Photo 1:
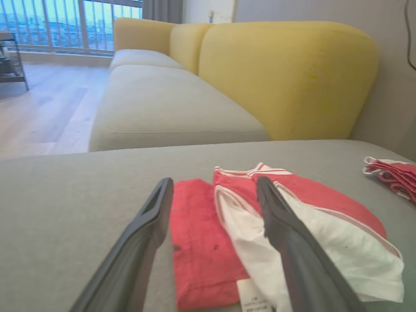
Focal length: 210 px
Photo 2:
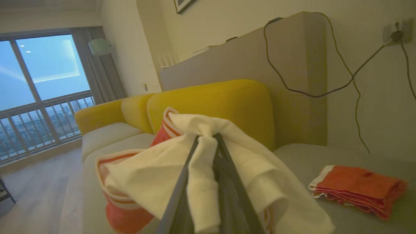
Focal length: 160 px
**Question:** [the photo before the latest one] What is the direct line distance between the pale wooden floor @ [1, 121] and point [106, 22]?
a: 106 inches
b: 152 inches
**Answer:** a

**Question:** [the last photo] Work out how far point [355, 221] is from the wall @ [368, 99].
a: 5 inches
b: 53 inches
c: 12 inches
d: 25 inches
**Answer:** d

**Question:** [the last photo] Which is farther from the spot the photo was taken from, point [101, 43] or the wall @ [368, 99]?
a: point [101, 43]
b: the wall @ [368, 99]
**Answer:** a

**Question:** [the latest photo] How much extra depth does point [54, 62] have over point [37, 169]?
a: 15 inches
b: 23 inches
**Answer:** b

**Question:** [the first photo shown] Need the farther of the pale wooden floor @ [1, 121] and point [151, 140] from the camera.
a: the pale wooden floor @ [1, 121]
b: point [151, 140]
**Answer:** a

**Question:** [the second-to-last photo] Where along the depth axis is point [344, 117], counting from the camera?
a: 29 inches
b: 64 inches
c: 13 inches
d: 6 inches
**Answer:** a

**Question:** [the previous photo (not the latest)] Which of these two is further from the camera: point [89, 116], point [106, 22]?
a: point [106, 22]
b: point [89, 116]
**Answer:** a

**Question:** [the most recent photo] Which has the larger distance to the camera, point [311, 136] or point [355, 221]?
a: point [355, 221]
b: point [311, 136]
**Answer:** b

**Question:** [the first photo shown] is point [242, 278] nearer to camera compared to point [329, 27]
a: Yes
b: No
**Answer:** a

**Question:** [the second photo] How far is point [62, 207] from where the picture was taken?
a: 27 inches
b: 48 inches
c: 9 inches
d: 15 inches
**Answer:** b

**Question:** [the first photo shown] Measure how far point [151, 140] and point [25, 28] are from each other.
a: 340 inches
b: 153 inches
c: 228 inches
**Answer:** b

